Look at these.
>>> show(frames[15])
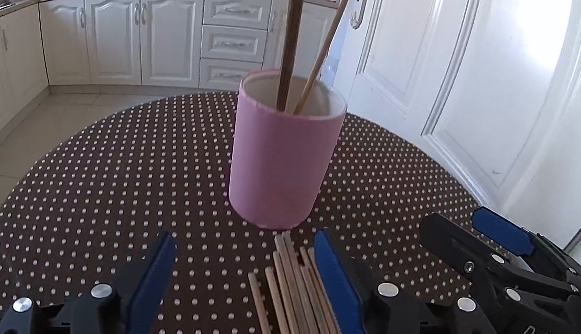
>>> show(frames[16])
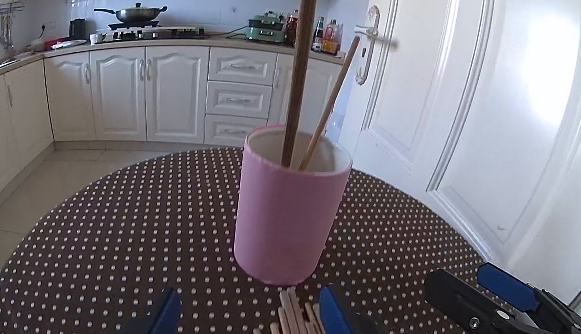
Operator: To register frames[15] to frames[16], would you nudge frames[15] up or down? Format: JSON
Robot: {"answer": "down"}
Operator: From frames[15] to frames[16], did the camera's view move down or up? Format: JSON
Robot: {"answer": "up"}
